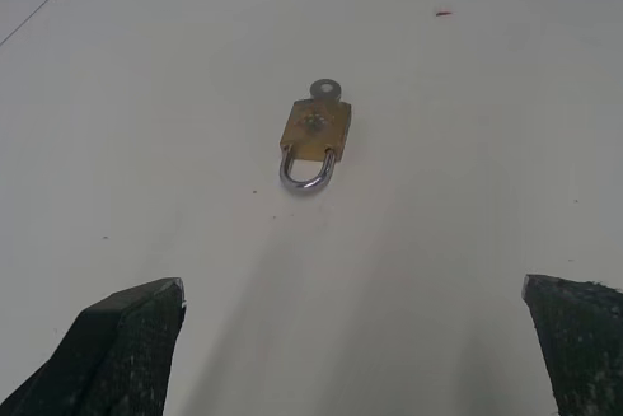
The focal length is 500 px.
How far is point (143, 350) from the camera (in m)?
0.081
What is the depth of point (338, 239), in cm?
17.1
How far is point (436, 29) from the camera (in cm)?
21.2
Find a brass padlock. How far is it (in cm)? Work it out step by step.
Pixel: (318, 125)
Endpoints: (285, 128), (344, 143)
Size in pixels = sqrt((344 - 285)^2 + (143 - 128)^2) = 61 px
Real size ≈ 2.3 cm
Depth = focal length * real size / size in pixels = 500 * 2.3 / 61 = 18.9 cm
